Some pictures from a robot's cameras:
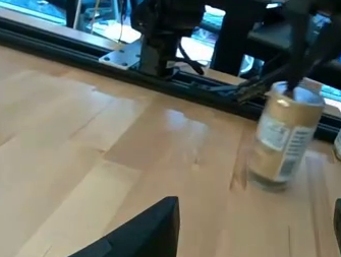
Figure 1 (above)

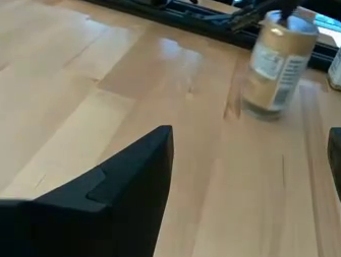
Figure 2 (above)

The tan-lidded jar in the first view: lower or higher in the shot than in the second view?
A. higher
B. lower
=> B.
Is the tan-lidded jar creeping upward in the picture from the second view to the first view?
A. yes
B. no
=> B.
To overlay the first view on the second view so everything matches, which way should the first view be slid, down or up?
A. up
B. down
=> A.
